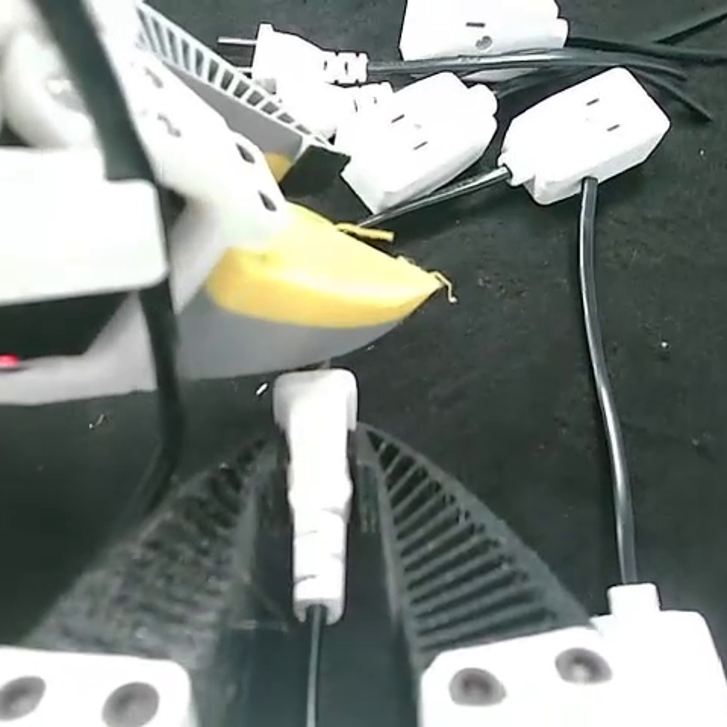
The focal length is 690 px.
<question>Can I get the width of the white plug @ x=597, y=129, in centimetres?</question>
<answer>I'd put it at 3cm.</answer>
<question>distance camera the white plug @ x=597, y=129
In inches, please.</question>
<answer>Its depth is about 9in.</answer>
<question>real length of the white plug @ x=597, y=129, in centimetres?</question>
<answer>5cm or so.</answer>
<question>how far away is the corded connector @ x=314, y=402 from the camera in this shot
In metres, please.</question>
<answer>It's about 0.12m away.</answer>
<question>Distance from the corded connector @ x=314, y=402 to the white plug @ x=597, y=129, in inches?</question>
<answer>About 6in apart.</answer>
